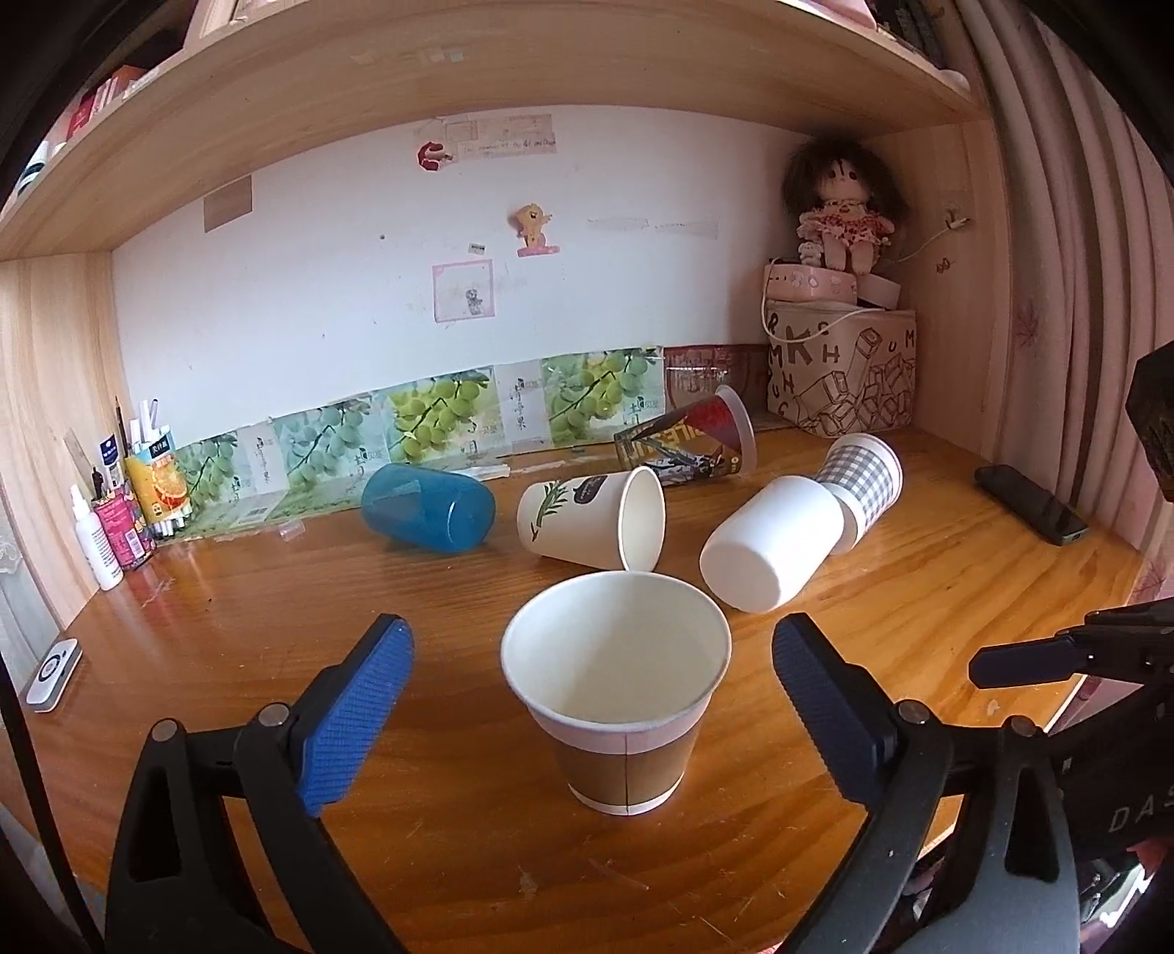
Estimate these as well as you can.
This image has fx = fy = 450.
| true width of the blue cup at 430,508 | 6.2 centimeters |
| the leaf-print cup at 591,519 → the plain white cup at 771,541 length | 10.5 centimeters |
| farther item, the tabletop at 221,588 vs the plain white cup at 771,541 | the tabletop |
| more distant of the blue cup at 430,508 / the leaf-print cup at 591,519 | the blue cup |
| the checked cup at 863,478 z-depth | 27.5 centimeters |
